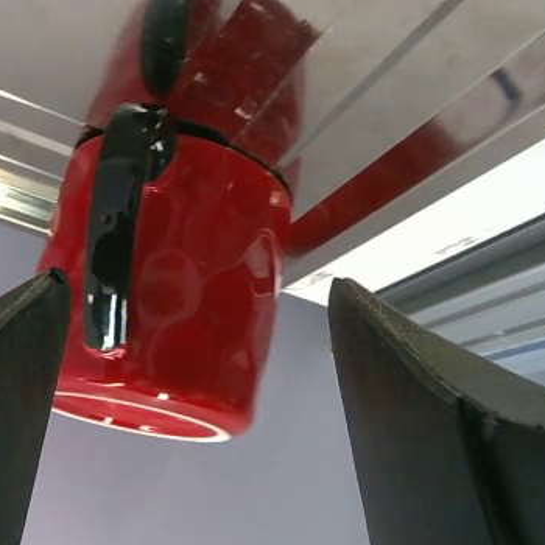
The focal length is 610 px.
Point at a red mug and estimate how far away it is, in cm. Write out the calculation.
Location: (168, 228)
Edges: (46, 249), (275, 295)
Size in the image = sqrt((275 - 46)^2 + (295 - 249)^2) = 234 px
True size: about 7.4 cm
Distance from the camera = focal length * true size / size in the image = 610 * 7.4 / 234 = 19.3 cm
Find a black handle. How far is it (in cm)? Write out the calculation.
Location: (142, 134)
Edges: (88, 344), (148, 108)
Size in the image = sqrt((148 - 88)^2 + (344 - 108)^2) = 244 px
True size: about 6.5 cm
Distance from the camera = focal length * true size / size in the image = 610 * 6.5 / 244 = 16.2 cm
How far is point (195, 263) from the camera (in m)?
0.18
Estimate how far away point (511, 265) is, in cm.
24.1
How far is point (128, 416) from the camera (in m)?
0.20
